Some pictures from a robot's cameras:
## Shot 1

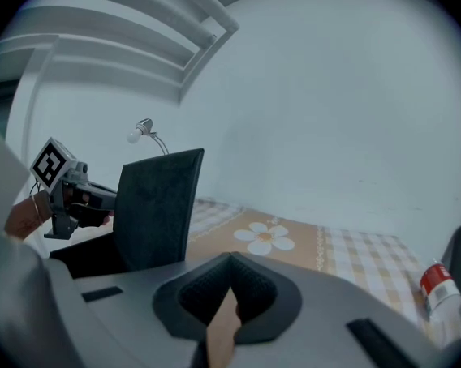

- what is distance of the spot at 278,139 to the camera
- 459 mm
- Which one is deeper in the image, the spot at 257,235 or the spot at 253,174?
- the spot at 253,174
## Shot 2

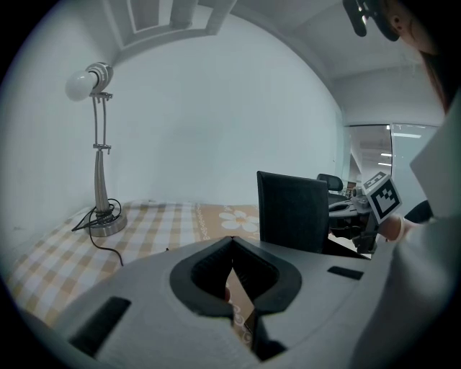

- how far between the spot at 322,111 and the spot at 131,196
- 1871 mm
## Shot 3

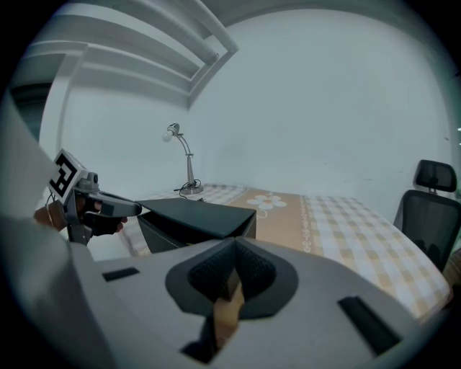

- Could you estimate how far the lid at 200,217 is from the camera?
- 130 mm
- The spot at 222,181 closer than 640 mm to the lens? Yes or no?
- no
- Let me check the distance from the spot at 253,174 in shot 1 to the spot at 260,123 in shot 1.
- 224 mm
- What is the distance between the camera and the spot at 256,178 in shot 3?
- 677 mm
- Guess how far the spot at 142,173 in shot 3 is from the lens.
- 611 mm
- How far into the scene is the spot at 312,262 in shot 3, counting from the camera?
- 50 mm
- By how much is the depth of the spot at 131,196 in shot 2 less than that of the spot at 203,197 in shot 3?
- 192 mm
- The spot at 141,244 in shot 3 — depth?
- 205 mm
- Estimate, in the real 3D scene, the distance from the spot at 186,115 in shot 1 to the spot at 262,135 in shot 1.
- 591 mm
